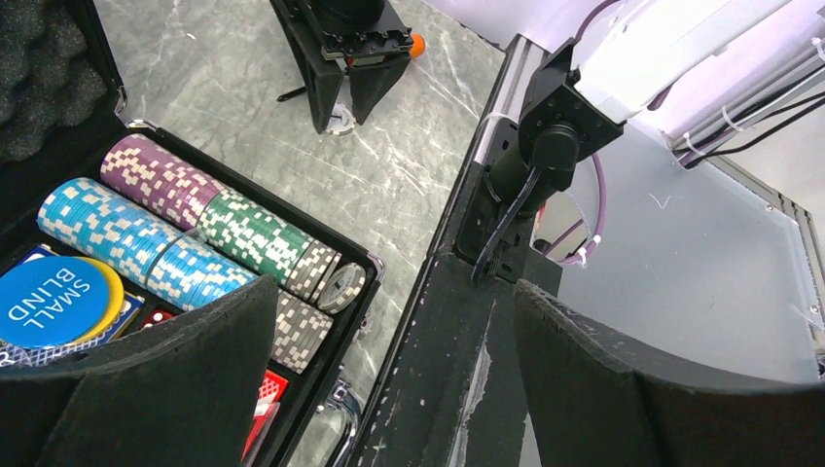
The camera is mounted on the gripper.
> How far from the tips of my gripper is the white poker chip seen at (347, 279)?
It's 145 mm.
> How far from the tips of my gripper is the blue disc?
It's 197 mm.
